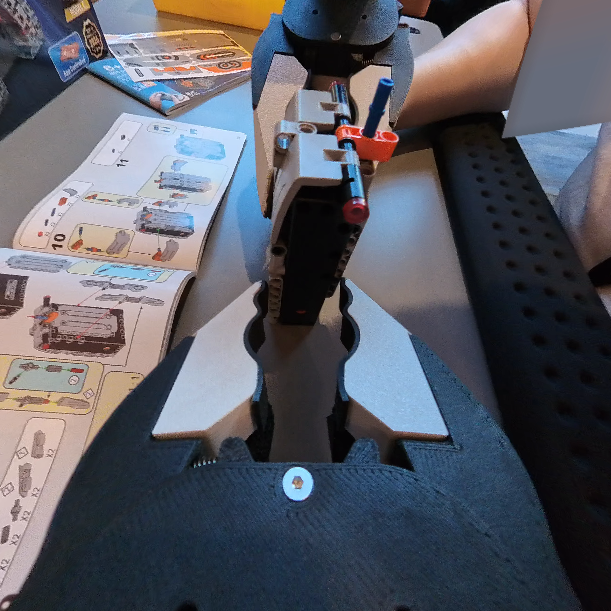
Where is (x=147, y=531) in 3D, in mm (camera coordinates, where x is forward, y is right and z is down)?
(44, -27, 39)

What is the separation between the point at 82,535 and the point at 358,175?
10.9 centimetres

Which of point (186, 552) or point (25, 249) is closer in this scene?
point (186, 552)

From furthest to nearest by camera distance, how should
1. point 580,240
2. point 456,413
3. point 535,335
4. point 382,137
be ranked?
point 580,240, point 535,335, point 382,137, point 456,413

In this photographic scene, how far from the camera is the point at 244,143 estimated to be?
0.269 m

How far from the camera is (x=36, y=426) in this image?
0.128m

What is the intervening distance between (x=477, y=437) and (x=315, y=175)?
8.4 cm

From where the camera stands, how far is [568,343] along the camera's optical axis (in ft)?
0.571

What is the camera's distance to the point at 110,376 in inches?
5.41

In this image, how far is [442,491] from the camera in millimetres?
49

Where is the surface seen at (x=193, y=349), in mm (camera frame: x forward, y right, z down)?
(88, -38, 15)

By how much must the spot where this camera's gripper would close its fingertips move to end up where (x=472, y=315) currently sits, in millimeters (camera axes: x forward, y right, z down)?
(48, 131, 22)

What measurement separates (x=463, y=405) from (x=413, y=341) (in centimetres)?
2.6

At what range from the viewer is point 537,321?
0.180 metres

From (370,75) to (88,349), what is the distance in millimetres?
228

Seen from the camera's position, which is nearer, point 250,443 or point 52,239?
point 250,443

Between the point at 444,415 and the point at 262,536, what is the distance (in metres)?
0.050

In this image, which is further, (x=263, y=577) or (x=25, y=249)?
(x=25, y=249)

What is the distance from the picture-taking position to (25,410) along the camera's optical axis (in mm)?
130

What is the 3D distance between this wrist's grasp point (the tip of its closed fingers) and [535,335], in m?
0.162

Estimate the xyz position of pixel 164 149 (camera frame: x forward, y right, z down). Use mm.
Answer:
(247, -136, -150)

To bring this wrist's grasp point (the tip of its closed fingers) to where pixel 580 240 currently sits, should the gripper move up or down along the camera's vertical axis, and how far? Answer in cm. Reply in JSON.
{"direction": "up", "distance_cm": 4.3}

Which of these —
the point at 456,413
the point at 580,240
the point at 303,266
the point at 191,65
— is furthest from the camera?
the point at 191,65

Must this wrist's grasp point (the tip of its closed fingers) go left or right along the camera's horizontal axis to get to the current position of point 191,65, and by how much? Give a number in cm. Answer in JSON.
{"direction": "left", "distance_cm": 14.6}

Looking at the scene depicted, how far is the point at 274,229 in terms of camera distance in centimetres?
10.1

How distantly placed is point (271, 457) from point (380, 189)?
0.829ft

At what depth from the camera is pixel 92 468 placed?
0.185ft
